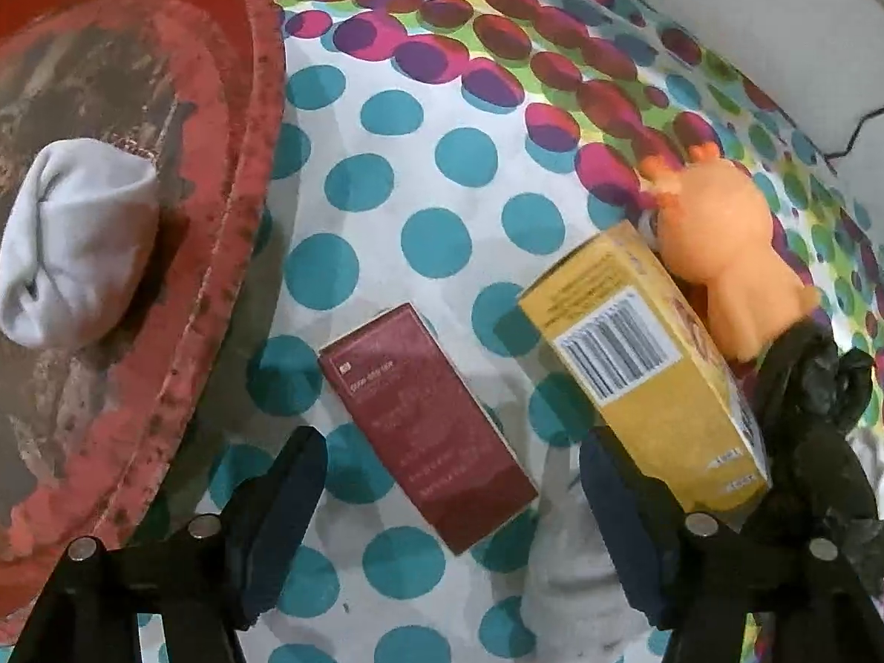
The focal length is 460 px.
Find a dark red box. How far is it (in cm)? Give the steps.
Position in the image: (423, 422)
Endpoints: (380, 460), (472, 395)
Size in the image = √((472 − 380)² + (460 − 395)²) = 113 px
Actual size ≈ 2.8 cm
Depth = focal length × actual size / size in the image = 460 × 2.8 / 113 = 11.4 cm
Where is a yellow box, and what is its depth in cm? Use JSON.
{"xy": [649, 374], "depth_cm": 10.2}
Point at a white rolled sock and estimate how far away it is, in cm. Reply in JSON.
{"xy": [568, 613], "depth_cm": 10.4}
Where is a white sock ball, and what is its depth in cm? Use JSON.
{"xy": [74, 242], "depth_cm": 8.7}
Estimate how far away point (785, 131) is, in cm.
21.4
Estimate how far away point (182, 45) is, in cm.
15.2
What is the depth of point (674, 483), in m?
0.107
